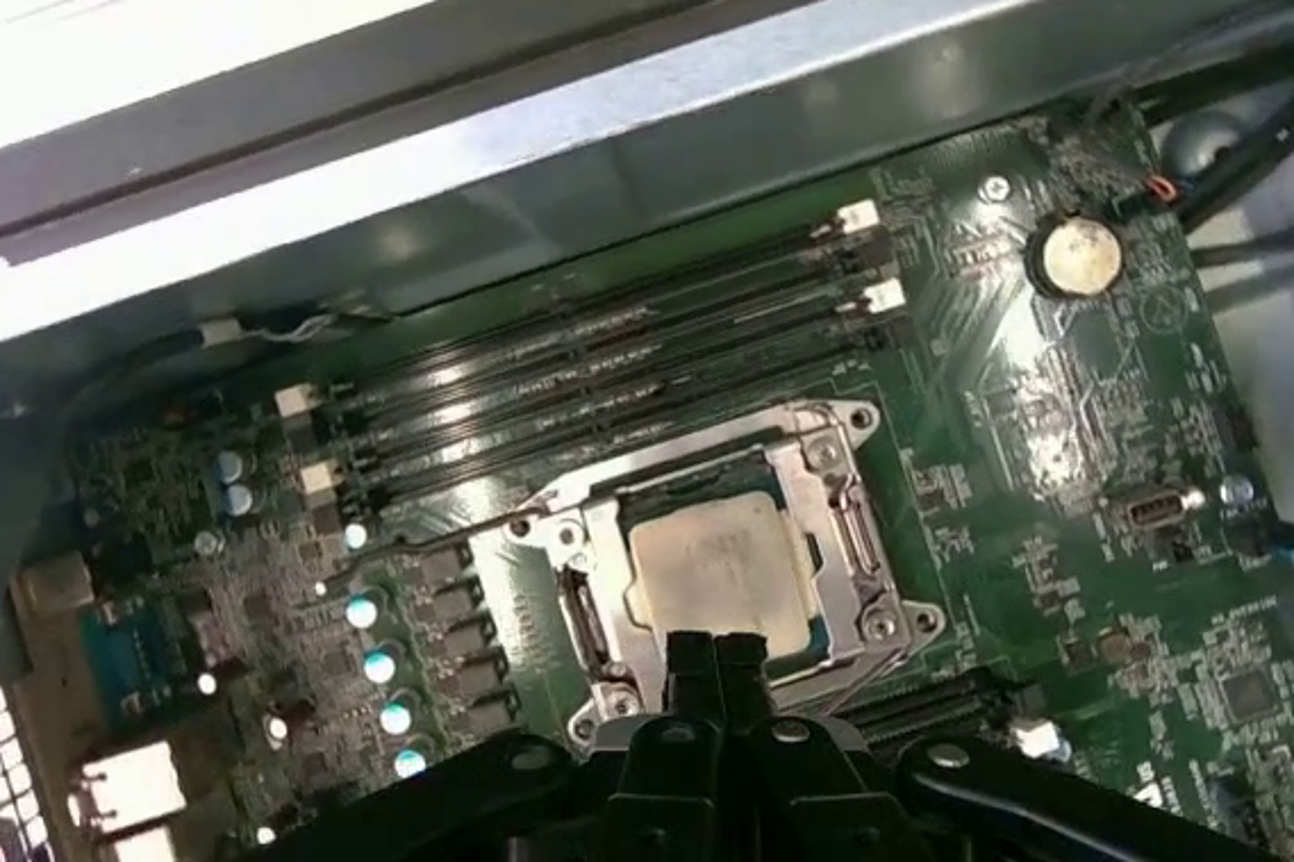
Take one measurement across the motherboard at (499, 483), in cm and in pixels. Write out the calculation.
Real size ≈ 31.4 cm
Edge pixels: (74, 482), (1263, 486)
Size in the image = √((1263 − 74)² + (486 − 482)²) = 1189 px
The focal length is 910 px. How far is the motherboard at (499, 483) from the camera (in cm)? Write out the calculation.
Depth = focal length × real size ÷ size in the image = 910 × 31.4 ÷ 1189 = 24.0 cm
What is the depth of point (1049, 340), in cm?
23.6
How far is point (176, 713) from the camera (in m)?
0.228
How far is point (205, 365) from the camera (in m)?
0.223
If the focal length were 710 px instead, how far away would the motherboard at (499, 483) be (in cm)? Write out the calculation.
Depth = focal length × real size ÷ size in the image = 710 × 31.4 ÷ 1189 = 18.8 cm
